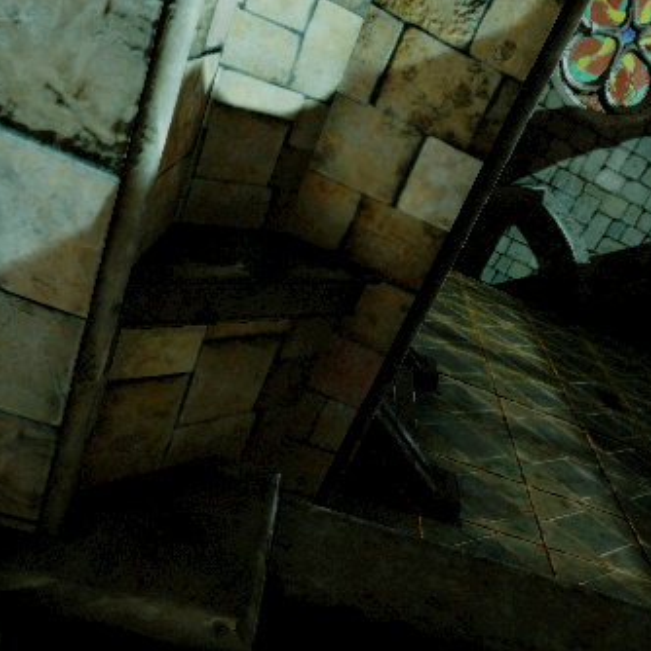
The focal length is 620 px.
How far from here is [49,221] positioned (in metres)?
2.31

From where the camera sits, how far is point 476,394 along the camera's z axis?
318 inches

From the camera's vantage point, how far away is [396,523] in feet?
17.5

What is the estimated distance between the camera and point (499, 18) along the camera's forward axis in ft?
9.87

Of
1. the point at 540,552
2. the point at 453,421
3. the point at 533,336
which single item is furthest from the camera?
the point at 533,336

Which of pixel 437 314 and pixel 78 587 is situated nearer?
pixel 78 587

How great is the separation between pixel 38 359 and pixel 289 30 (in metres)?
1.72

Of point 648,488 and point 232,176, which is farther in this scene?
point 648,488

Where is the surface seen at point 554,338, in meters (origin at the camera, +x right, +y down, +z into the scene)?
(4.40, 0.26, 11.35)

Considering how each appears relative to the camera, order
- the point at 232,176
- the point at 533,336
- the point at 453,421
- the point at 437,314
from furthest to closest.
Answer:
the point at 533,336, the point at 437,314, the point at 453,421, the point at 232,176

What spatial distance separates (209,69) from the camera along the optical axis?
103 inches

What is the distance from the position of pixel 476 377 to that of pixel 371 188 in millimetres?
5663

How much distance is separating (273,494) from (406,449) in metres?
2.10

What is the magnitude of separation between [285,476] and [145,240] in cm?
185

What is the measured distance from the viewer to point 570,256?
12048 millimetres

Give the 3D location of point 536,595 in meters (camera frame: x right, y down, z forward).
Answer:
(1.37, 1.75, 3.74)

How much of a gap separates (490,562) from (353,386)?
1.46 meters

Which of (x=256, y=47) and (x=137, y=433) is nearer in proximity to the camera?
(x=256, y=47)

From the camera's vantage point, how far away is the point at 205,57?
2485 millimetres

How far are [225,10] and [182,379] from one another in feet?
5.41

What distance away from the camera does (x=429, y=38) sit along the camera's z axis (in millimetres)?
3077

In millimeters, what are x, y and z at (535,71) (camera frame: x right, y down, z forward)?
(1048, -1242, 3045)

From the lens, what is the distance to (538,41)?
303 cm
